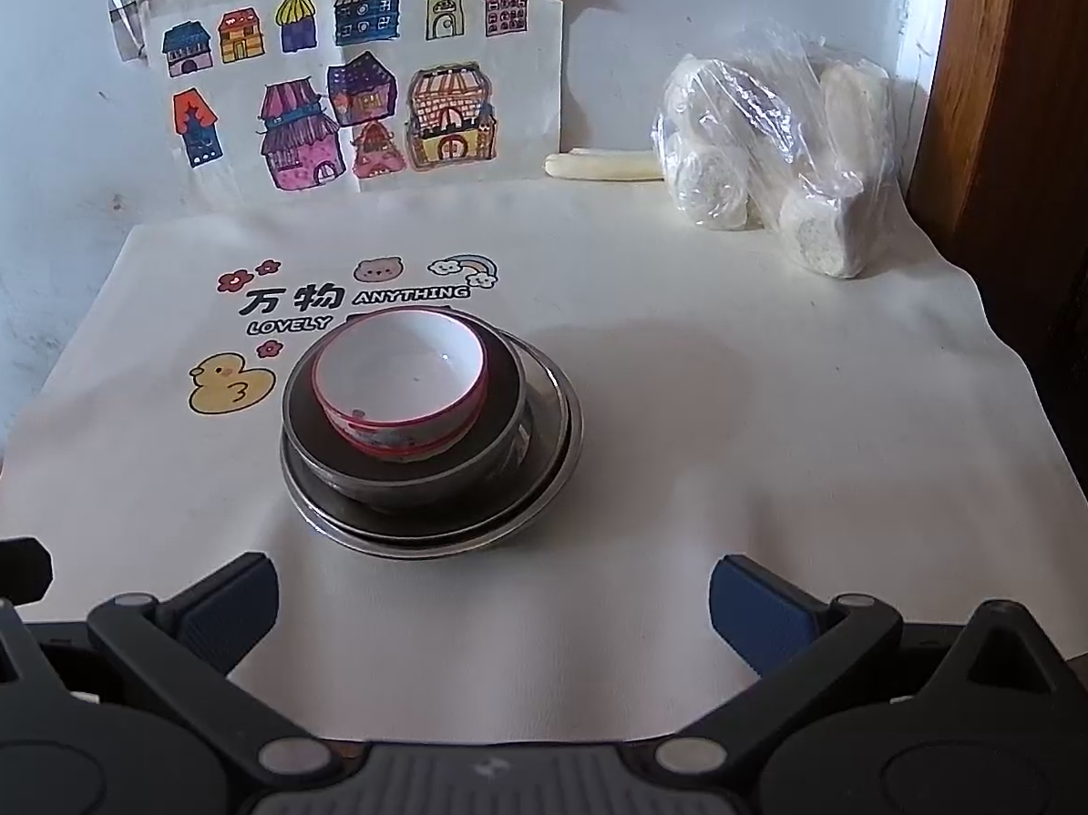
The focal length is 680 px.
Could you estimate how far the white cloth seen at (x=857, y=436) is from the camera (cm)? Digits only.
37.1

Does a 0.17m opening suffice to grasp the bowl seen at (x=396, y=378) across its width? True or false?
True

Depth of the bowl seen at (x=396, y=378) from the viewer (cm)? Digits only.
34.1

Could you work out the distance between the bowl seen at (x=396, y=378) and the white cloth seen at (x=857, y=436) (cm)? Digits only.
27.6

